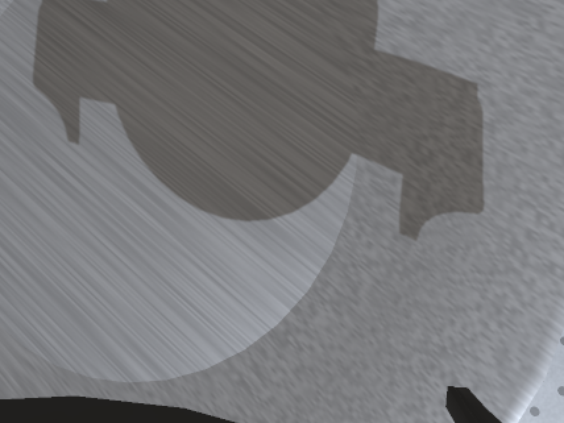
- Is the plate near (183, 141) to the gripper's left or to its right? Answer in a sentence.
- The lateral correction needed for the plate near (183, 141) is to the left.
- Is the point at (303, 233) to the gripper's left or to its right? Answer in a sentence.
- The lateral correction needed for the point at (303, 233) is to the right.
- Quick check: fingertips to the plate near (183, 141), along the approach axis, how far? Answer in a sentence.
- The gripper's remaining advance to be level with the plate near (183, 141) is 69 millimetres.
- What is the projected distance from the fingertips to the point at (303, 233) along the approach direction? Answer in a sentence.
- Along where the gripper points, the separation between its tips and the point at (303, 233) is 53 millimetres.
